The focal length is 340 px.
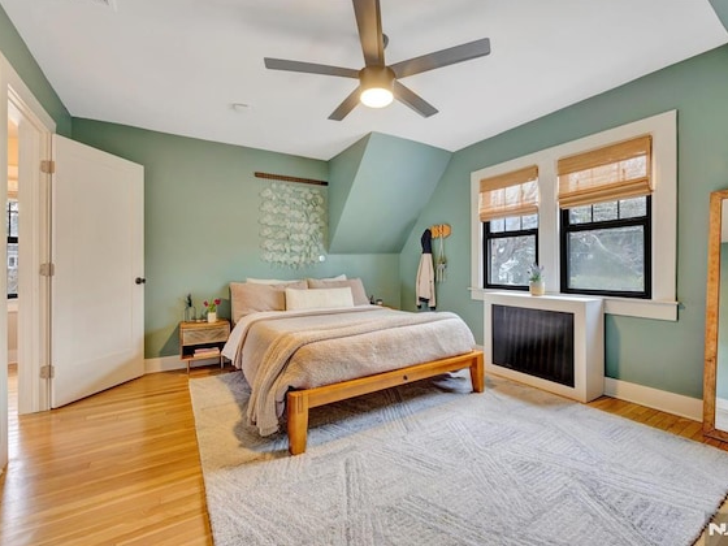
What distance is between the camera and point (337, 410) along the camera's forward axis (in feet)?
8.56

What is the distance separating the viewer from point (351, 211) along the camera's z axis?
4354mm

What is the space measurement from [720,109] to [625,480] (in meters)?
2.48

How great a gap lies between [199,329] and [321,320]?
1.39m

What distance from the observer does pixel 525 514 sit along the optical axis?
1488mm

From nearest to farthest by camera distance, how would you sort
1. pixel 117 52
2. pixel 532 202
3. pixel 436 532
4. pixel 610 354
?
pixel 436 532 → pixel 117 52 → pixel 610 354 → pixel 532 202

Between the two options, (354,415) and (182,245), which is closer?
(354,415)

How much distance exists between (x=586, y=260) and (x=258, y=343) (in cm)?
298

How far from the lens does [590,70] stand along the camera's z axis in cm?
247

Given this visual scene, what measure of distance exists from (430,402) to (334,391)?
95 centimetres

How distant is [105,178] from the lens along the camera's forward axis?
3.13 meters

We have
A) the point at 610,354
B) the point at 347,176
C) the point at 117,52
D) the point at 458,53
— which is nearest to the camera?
the point at 458,53

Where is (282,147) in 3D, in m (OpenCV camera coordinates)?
(-0.98, -1.52, 4.11)

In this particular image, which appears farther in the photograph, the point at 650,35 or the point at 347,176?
the point at 347,176

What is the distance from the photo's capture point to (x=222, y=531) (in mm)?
1412

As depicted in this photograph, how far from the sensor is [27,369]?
2647 mm

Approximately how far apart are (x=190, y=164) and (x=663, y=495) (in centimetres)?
467

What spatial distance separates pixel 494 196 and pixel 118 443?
12.9 feet

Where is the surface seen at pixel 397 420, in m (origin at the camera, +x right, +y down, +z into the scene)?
(0.24, 1.06, 2.41)

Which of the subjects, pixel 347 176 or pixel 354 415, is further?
pixel 347 176

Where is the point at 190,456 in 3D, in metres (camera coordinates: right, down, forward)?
(-1.02, 1.09, 2.02)

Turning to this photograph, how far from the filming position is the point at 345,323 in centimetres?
275

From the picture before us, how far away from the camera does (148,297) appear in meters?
3.63
